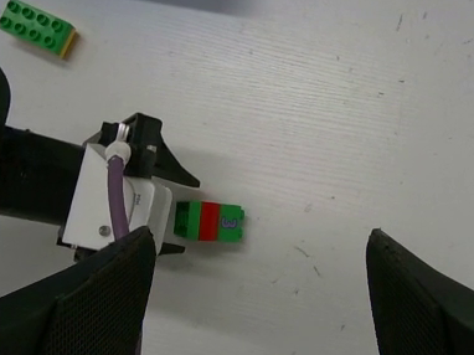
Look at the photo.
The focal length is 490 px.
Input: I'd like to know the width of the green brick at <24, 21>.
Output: 3.1 centimeters
